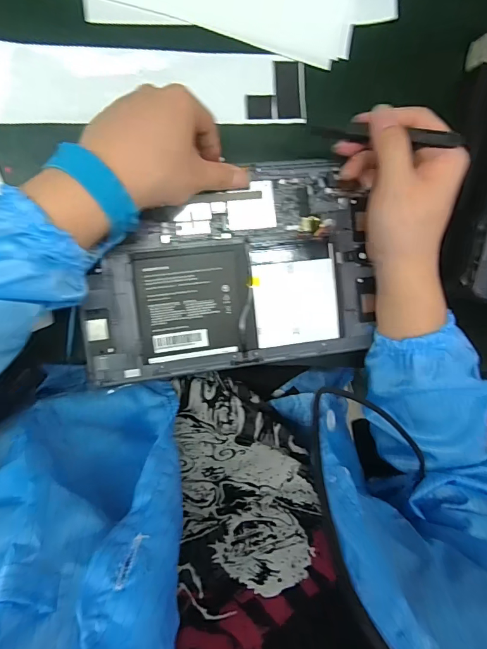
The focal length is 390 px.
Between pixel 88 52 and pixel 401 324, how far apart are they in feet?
1.108

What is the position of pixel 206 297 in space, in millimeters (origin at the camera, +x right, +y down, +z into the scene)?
(-31, -22, 329)

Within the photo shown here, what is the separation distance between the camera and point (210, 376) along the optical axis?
0.441 meters

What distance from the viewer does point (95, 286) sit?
1.028 ft

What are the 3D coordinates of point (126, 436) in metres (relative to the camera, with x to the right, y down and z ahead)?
(-0.087, 0.084, 0.295)

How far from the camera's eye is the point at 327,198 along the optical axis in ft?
1.123

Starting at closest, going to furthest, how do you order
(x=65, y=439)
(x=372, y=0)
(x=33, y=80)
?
(x=65, y=439) → (x=33, y=80) → (x=372, y=0)

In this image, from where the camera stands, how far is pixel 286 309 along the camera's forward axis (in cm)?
34.1

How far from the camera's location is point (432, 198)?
0.274 meters

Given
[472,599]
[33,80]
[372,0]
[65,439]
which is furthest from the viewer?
[372,0]

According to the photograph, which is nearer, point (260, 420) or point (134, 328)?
point (134, 328)

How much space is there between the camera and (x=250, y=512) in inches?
9.82

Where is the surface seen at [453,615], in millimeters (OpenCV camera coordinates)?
(108, 150, 203)

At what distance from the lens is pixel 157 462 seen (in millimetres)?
242

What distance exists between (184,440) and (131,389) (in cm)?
6.5

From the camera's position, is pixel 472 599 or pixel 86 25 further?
pixel 86 25

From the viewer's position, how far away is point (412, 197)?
27.2 centimetres

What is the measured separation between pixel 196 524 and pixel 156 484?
1.73 inches

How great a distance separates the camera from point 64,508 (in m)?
0.191

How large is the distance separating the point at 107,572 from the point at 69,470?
0.313 ft

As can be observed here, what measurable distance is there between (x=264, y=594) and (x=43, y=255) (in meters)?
0.212

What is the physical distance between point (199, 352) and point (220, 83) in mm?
234
